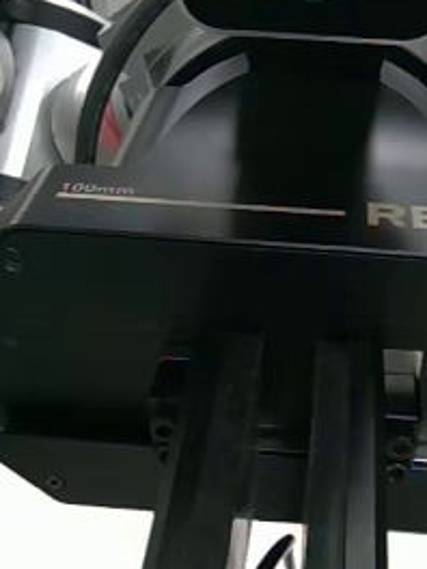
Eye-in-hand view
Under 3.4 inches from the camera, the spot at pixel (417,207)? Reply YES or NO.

NO.

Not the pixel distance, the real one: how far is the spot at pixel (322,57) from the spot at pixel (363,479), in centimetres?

Estimated: 8.5 centimetres.

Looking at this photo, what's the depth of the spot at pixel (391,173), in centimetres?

I'd say 14.4 centimetres.

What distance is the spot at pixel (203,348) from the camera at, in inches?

Roughly 5.6 inches.

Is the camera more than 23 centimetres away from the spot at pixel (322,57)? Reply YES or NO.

NO.

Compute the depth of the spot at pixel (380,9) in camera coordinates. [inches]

It's 5.1 inches away.

